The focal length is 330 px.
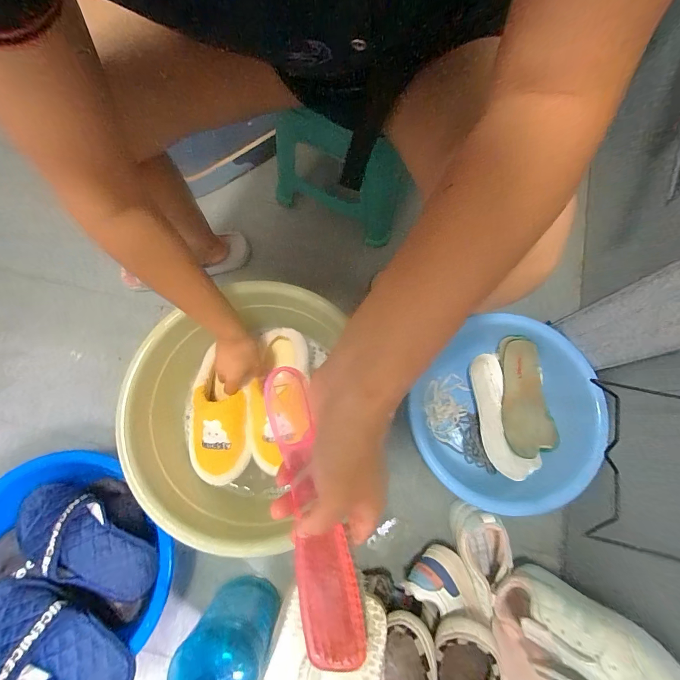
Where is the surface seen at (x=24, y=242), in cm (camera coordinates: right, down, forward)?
(-69.6, -21.4, 73.1)

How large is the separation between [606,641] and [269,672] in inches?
17.18

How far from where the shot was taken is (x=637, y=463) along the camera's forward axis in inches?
18.60

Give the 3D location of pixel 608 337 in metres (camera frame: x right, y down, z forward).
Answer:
(0.429, -0.004, 0.530)

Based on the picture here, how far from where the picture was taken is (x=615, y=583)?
18.67 inches

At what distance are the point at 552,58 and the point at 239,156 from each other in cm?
75.9

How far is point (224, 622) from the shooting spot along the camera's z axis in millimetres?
487

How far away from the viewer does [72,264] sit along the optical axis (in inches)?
28.05

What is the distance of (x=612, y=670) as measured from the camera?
1.292ft

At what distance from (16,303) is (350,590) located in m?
0.88

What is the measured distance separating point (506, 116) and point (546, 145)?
29mm

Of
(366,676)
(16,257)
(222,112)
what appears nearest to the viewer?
(222,112)

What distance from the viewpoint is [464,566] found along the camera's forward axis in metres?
0.54

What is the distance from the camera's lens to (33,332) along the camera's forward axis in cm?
68.7

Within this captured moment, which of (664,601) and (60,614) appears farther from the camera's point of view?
(60,614)

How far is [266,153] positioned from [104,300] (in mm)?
490

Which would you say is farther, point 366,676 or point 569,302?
point 569,302

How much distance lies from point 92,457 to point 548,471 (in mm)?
828

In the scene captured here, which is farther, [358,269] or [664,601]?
[358,269]

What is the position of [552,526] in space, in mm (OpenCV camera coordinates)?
(402, 351, 625)

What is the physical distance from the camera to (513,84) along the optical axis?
191 mm

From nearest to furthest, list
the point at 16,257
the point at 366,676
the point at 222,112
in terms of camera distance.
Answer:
1. the point at 222,112
2. the point at 366,676
3. the point at 16,257

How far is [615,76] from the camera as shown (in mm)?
179
